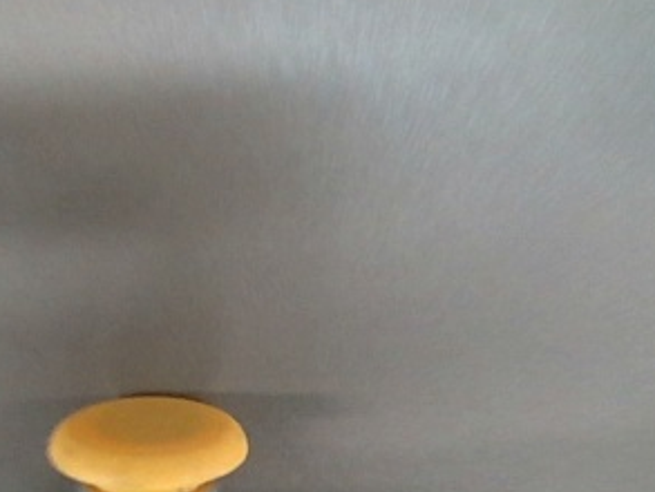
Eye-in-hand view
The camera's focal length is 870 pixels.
Q: please estimate depth for the surface at (238, 195)
a) 16.8 cm
b) 34.9 cm
A: a
Q: please estimate depth for the surface at (226, 374)
a) 35.6 cm
b) 17.3 cm
A: b
Q: please estimate depth for the surface at (385, 253)
a) 35.8 cm
b) 17.3 cm
A: b
Q: please estimate depth for the surface at (399, 110)
a) 27.4 cm
b) 16.9 cm
A: b
Q: please estimate depth for the surface at (191, 128)
a) 34.4 cm
b) 7.9 cm
c) 16.5 cm
A: c
Q: please estimate depth for the surface at (376, 193)
a) 17.1 cm
b) 36.9 cm
c) 79.6 cm
d) 171.9 cm
A: a
Q: The surface at (309, 130) is how far from the camera?
a) 10.9 cm
b) 16.7 cm
c) 7.1 cm
d) 4.6 cm
A: b
Q: Now find how far the surface at (309, 130) is from the surface at (238, 195). (Unit: centimeters)
A: 1.8 cm.
